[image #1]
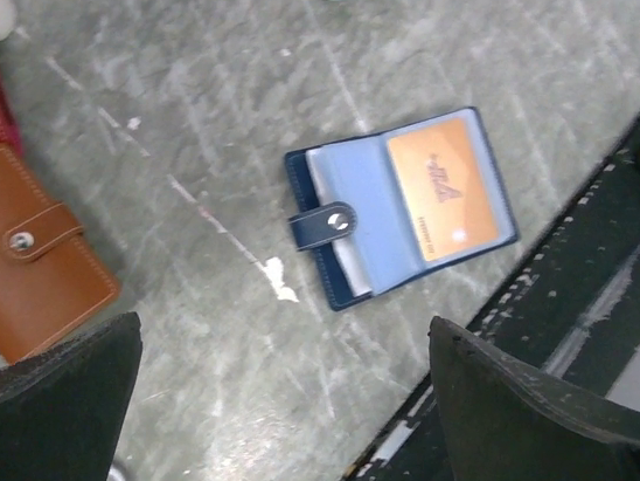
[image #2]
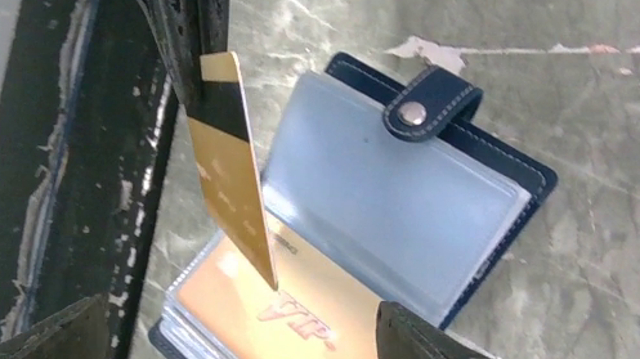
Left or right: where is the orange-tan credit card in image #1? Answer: right
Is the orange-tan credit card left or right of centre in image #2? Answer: left
